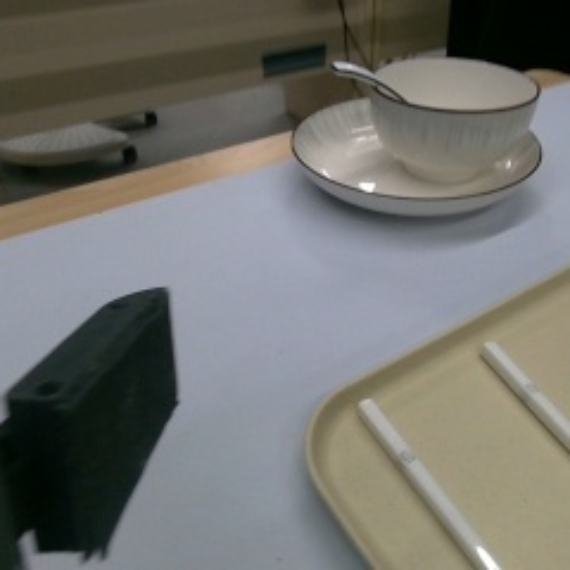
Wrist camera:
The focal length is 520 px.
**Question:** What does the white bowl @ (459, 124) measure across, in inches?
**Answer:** 3.9 in or so.

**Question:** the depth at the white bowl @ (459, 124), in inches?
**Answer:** Approximately 12.3 in.

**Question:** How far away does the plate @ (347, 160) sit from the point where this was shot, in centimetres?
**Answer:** 40.2 cm.

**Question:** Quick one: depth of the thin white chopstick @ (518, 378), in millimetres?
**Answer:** The camera is 230 mm from the thin white chopstick @ (518, 378).

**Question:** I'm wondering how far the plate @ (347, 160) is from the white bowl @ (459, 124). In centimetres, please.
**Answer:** That's roughly 10.9 cm.

